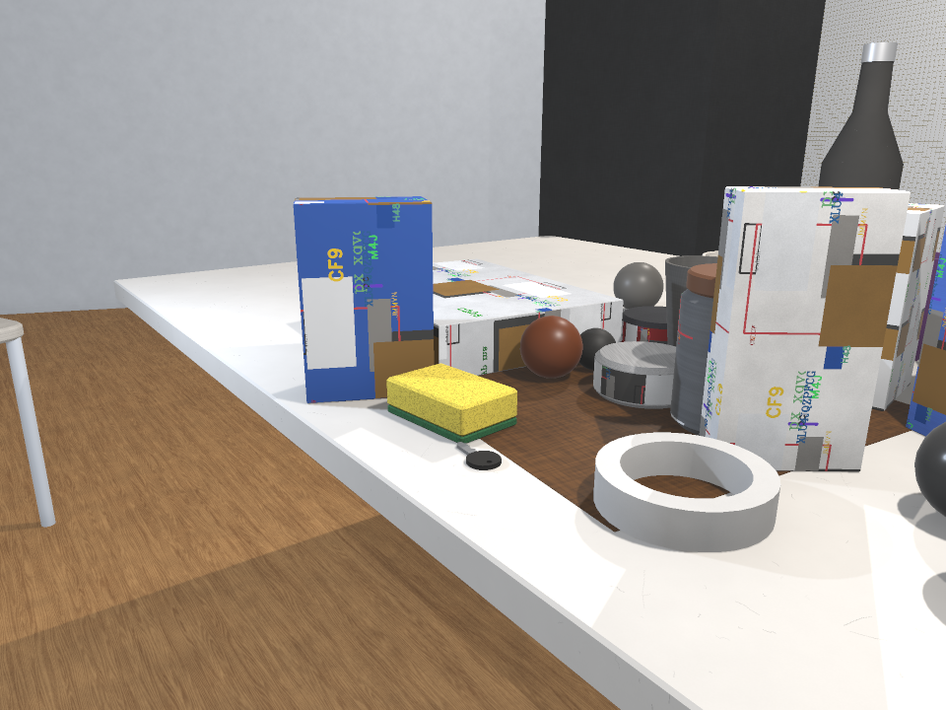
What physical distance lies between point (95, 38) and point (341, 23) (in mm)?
1120

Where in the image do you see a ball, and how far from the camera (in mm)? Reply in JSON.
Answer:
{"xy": [551, 346], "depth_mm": 618}

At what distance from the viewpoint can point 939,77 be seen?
128.45 inches

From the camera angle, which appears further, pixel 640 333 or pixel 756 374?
pixel 640 333

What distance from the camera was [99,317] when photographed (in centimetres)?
340.9

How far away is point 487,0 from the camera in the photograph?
365.4 centimetres

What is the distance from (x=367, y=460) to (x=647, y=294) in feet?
1.64

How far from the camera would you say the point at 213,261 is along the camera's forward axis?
364.6 cm

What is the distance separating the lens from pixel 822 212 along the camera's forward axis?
0.42 m

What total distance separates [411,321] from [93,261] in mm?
3454

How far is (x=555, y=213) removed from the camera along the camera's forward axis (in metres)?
2.08

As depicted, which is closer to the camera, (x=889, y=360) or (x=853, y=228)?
(x=853, y=228)

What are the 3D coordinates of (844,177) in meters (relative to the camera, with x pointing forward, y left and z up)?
(0.722, -0.378, 0.181)

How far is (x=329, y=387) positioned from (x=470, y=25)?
3.53 meters

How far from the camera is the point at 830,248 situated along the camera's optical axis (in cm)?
42.7

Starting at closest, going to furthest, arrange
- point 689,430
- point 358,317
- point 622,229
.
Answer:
point 689,430 → point 358,317 → point 622,229

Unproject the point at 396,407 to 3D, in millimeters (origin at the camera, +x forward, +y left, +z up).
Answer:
(561, 60, -42)

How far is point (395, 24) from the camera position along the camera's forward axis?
140.37 inches
